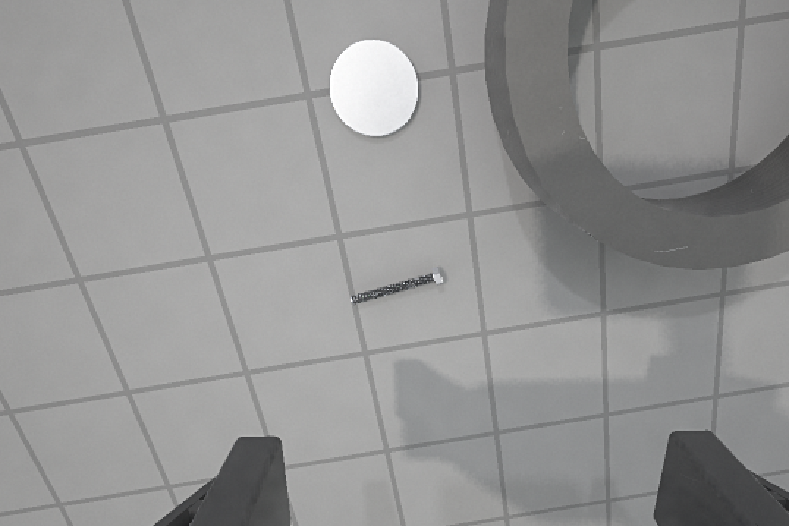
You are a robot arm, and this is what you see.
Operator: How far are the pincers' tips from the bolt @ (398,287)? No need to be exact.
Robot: around 6 cm
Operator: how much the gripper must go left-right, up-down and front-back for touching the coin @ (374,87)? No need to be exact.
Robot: left: 2 cm; up: 7 cm; forward: 6 cm
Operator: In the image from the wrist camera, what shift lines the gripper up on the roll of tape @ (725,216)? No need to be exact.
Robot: right: 6 cm; up: 4 cm
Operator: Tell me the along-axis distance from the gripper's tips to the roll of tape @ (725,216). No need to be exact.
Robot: around 4 cm
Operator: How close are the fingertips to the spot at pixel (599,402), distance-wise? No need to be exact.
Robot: around 9 cm
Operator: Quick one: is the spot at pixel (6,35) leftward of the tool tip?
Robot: yes
